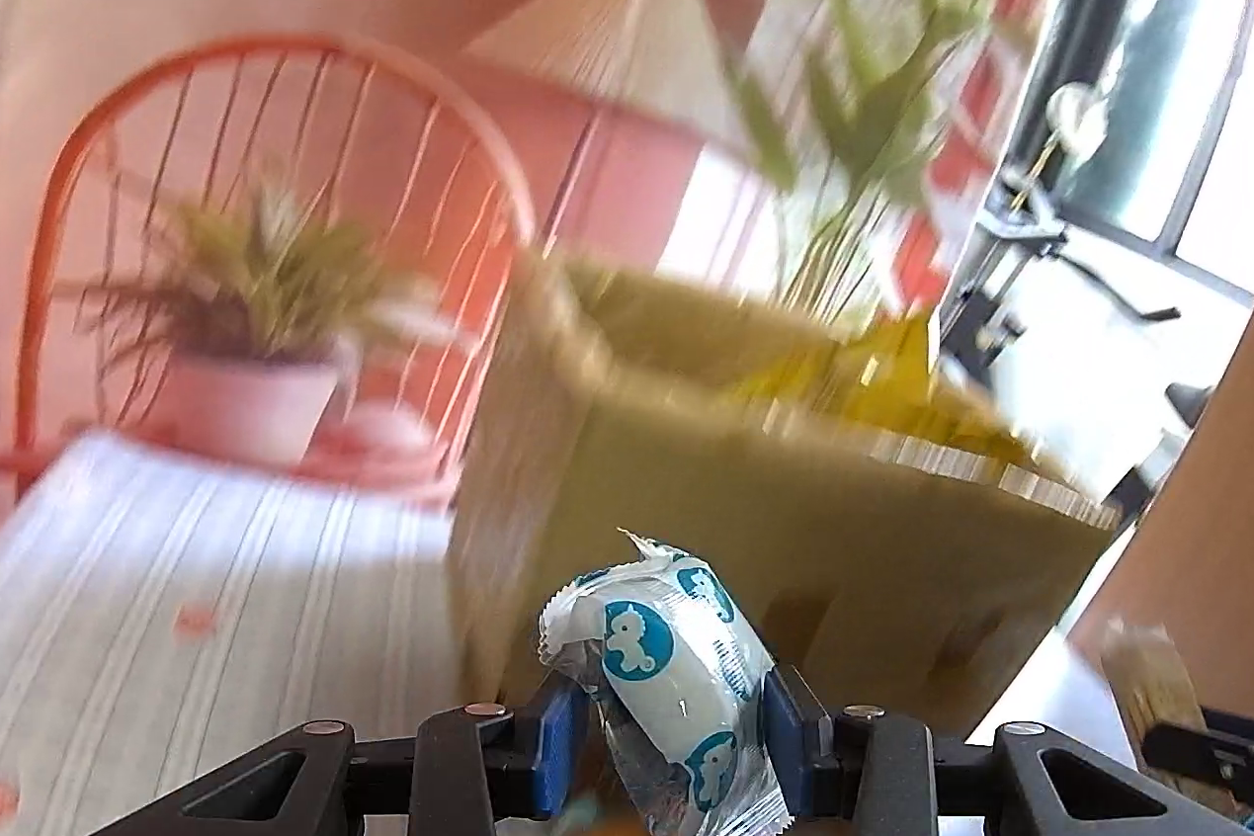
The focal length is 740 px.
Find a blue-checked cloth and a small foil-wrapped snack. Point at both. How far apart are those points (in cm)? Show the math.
Blue-checked cloth: at (160, 613), depth ≈ 33.7 cm
Small foil-wrapped snack: at (660, 644), depth ≈ 12.8 cm
Difference in the image plane ≈ 28.5 cm
Depth difference = 33.7 - 12.8 = 20.9 cm
Distance = sqrt(difference in the image plane^2 + depth difference^2) = sqrt(28.5^2 + 20.9^2) = 35.3 cm
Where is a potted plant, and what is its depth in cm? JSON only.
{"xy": [265, 296], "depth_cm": 47.3}
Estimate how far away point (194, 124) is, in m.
0.371
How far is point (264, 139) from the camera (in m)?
0.406
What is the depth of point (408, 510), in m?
0.518
